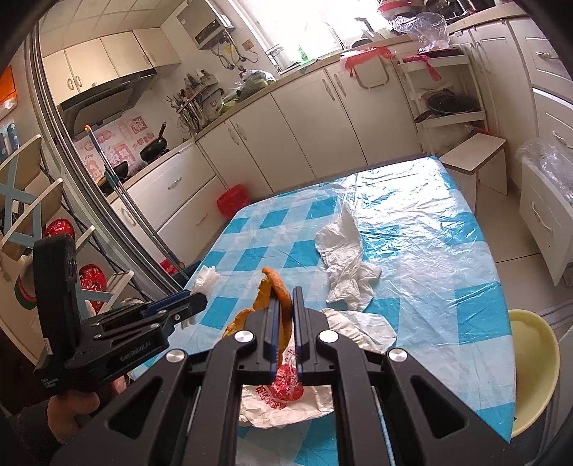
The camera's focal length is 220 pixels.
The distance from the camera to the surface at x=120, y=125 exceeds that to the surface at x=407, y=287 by 4 ft.
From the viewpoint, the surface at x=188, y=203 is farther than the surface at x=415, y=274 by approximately 4 ft.
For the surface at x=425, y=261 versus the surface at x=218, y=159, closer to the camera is the surface at x=425, y=261.
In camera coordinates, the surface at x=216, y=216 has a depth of 5 ft.
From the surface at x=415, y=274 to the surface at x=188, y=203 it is 5 ft.
